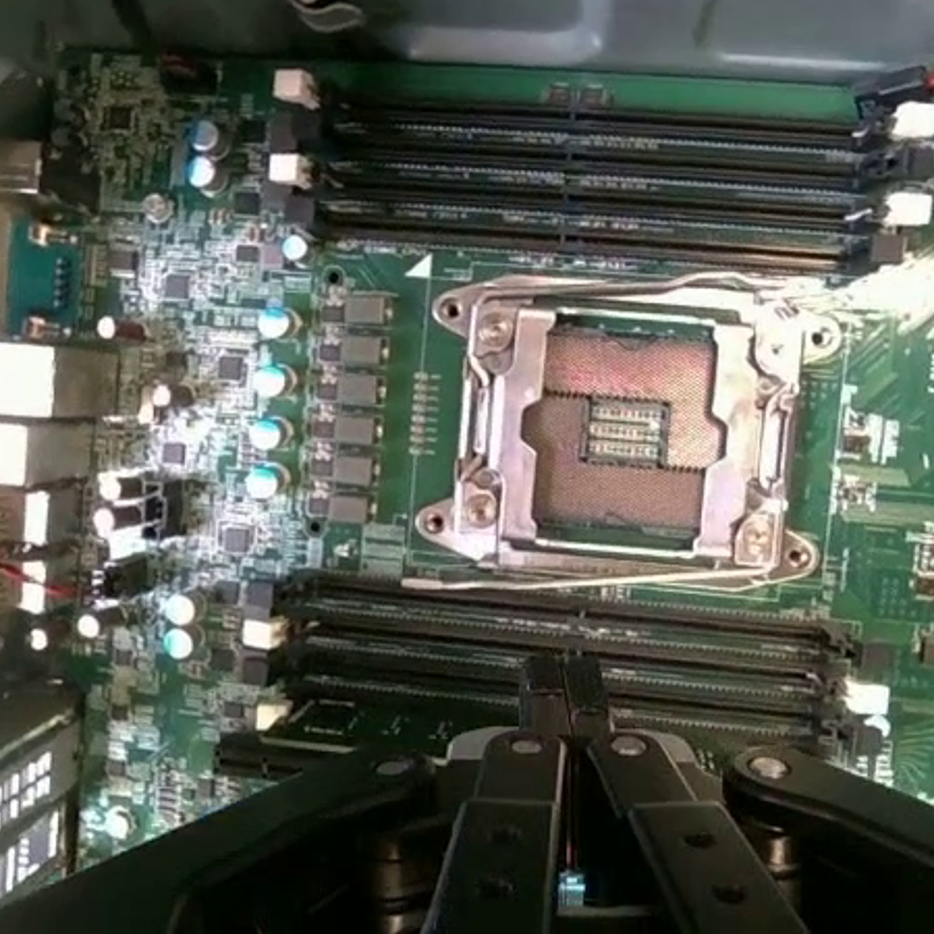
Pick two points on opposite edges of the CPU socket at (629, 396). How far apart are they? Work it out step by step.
True span ≈ 7.4 cm
Opposite edges: (625, 575), (632, 284)
Span in the image = √((632 − 625)² + (575 − 284)²) = 291 px
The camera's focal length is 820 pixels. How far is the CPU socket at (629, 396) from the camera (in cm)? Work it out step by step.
Depth = focal length × true span ÷ span in the image = 820 × 7.4 ÷ 291 = 20.9 cm
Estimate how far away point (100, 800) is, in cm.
22.7
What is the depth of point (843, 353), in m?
0.203
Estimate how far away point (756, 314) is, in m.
0.203
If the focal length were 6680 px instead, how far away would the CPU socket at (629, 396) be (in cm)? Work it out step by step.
Depth = focal length × true span ÷ span in the image = 6680 × 7.4 ÷ 291 = 169.9 cm
